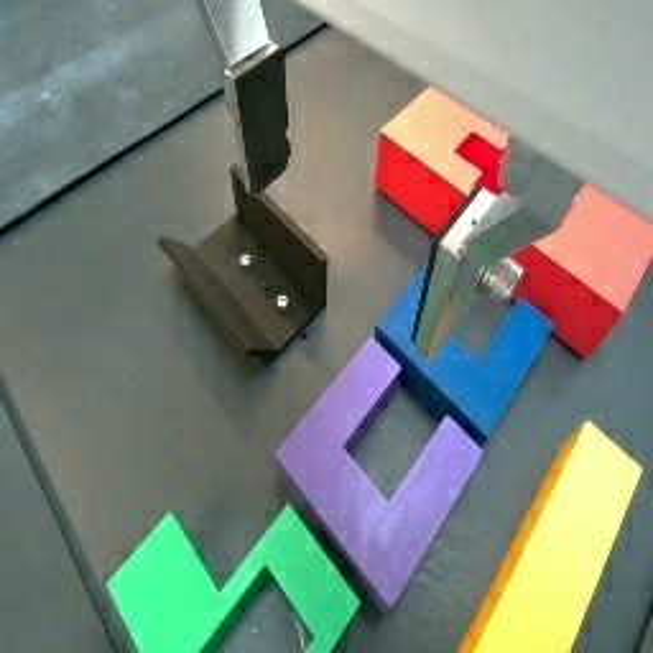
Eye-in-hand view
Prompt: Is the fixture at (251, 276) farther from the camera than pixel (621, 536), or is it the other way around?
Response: The fixture at (251, 276).

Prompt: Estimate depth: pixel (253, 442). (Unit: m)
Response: 0.299 meters.

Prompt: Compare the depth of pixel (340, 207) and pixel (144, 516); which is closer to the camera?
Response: Pixel (144, 516).

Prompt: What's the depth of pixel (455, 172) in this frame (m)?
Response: 0.351 meters.

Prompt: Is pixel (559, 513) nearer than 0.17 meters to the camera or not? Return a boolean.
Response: False

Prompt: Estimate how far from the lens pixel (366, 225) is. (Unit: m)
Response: 0.397 meters.

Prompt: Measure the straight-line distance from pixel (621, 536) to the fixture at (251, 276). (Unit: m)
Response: 0.316 meters.

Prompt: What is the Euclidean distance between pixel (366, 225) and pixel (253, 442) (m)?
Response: 0.196 meters.

